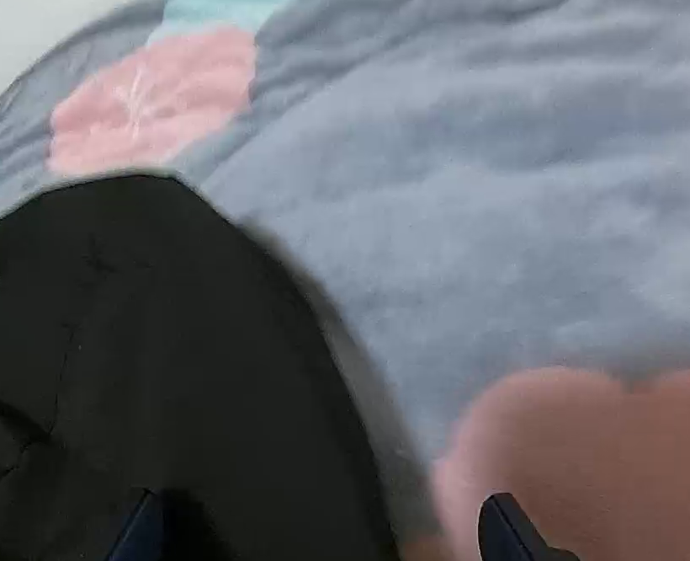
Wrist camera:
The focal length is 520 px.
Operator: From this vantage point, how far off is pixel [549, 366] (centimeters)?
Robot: From where the picture was taken, pixel [549, 366] is about 14.5 centimeters away.
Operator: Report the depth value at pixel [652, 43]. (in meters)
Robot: Pixel [652, 43] is at a depth of 0.224 meters.
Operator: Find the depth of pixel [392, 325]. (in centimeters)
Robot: The range from the camera to pixel [392, 325] is 17.4 centimeters.
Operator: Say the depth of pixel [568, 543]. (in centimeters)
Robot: Seen from the camera, pixel [568, 543] lies at a depth of 11.1 centimeters.
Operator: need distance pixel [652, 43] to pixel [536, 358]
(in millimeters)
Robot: The direct distance between pixel [652, 43] and pixel [536, 358] works out to 207 millimeters.
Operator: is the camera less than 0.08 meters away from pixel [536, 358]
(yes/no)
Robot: no
